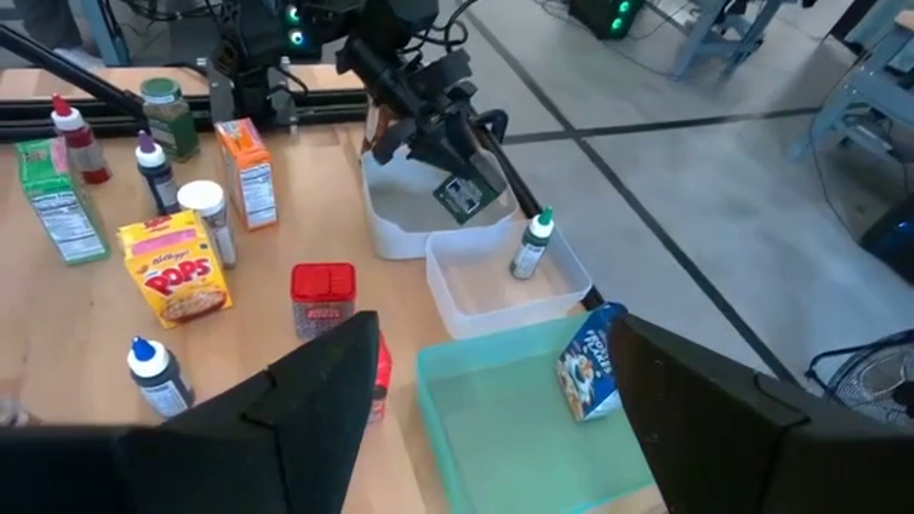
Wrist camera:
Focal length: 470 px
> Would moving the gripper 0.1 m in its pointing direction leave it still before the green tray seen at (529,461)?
Yes.
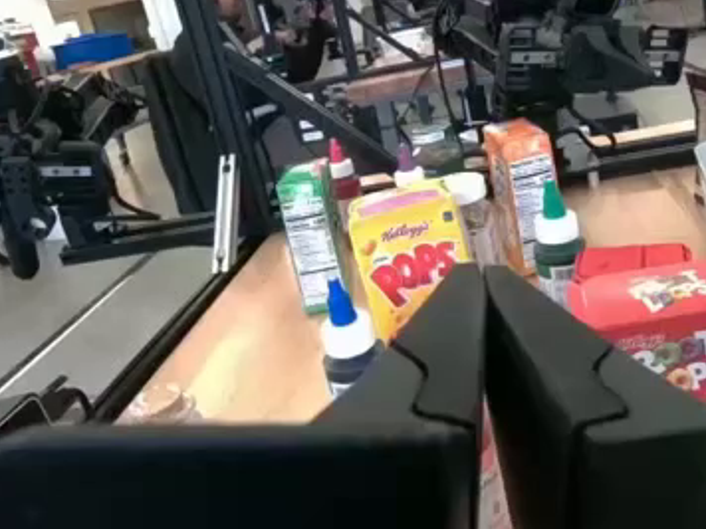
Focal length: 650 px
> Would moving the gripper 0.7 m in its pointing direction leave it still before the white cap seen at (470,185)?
No.
